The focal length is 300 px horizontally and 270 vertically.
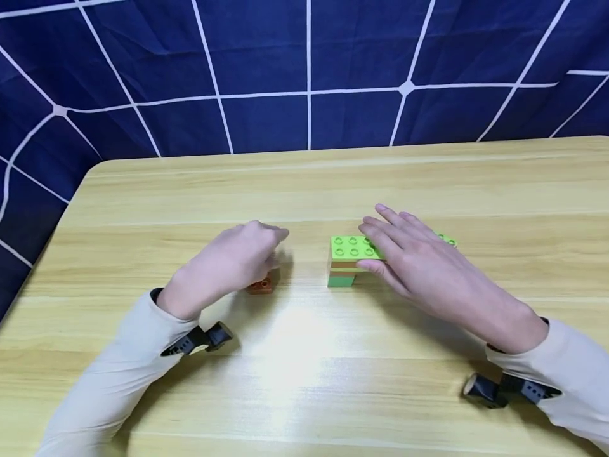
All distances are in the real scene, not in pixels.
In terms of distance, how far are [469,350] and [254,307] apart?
26.3 cm

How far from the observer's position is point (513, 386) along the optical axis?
0.282 m

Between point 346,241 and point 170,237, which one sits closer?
point 346,241

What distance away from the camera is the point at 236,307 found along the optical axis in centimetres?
39.7

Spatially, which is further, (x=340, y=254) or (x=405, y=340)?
(x=405, y=340)

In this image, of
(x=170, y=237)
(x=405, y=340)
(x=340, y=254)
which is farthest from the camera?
(x=170, y=237)

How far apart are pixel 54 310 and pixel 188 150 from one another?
0.380 meters

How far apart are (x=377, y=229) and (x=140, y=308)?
0.257 m

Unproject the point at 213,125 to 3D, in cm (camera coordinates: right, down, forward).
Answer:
(-17.1, -21.5, 54.2)

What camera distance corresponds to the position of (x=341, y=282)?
395 mm

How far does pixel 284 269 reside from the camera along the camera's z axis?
433mm

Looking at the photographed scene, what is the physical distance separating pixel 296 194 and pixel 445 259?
26.5 centimetres

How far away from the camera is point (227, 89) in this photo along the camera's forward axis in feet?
1.610

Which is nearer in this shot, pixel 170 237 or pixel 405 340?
pixel 405 340

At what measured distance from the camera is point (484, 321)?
0.271m

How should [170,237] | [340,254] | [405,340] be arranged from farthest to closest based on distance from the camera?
[170,237], [405,340], [340,254]

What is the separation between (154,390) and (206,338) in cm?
12.9

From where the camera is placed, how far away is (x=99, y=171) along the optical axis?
563mm

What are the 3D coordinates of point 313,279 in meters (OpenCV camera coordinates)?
(0.012, 0.081, 0.423)

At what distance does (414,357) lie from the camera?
0.362 meters

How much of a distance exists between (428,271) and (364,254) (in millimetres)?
70

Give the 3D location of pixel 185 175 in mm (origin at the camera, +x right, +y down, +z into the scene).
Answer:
(-222, -110, 533)

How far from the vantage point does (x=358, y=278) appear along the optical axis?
0.415 meters
